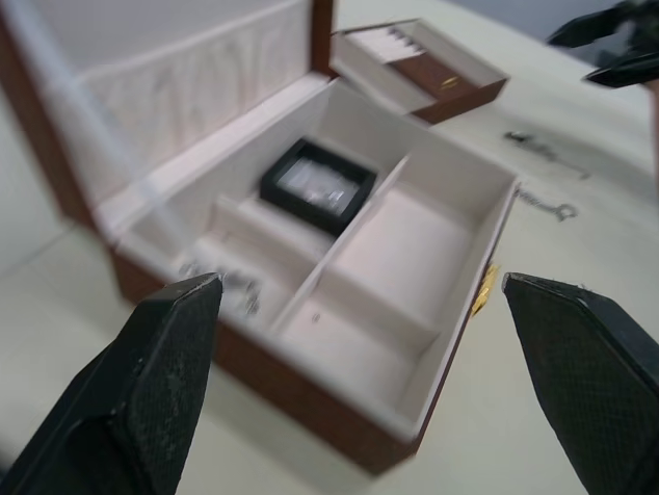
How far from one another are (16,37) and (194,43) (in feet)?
0.299

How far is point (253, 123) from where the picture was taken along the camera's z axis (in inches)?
10.98

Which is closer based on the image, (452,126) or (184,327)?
(184,327)

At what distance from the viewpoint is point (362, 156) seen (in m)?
0.353

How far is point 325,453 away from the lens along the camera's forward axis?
0.198 metres

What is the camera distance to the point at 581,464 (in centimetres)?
7.2

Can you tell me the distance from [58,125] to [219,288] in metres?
0.133

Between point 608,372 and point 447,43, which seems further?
point 447,43

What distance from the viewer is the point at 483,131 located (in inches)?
17.60

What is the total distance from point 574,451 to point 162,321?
7.7cm

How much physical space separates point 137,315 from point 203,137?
208 mm

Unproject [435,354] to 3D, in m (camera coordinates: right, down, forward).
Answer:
(0.053, 0.053, 0.205)

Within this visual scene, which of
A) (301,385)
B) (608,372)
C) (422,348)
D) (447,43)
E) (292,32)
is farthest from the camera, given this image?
(447,43)

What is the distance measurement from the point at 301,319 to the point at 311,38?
0.222m

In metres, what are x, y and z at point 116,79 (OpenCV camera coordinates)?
(-0.102, -0.080, 0.194)

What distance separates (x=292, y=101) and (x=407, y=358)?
0.201 metres

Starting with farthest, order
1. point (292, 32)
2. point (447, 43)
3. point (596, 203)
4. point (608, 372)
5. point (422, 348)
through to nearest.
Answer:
1. point (447, 43)
2. point (596, 203)
3. point (292, 32)
4. point (422, 348)
5. point (608, 372)

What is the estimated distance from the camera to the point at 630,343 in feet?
0.209

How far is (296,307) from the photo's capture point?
23.2cm

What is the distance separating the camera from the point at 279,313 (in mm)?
237

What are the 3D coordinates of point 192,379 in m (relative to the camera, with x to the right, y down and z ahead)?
(-0.027, 0.026, 0.080)

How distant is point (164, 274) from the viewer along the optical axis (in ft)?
0.619

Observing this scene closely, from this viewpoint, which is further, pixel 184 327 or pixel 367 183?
pixel 367 183
